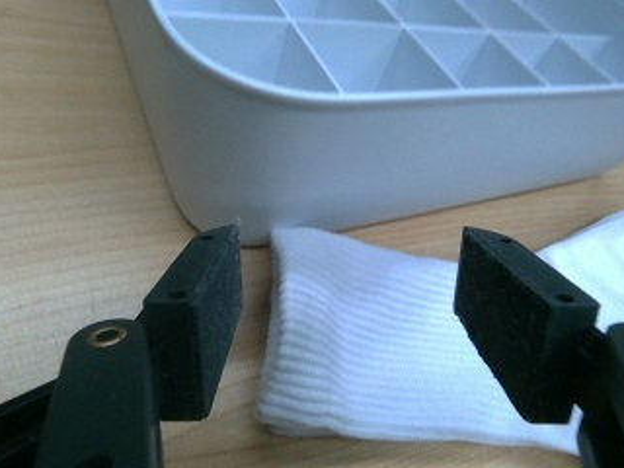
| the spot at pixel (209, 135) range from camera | 15.4 centimetres |
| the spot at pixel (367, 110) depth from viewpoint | 15.2 centimetres |
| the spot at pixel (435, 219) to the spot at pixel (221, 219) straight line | 15.1 centimetres |
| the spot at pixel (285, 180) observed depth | 17.2 centimetres |
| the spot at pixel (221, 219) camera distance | 19.1 centimetres |
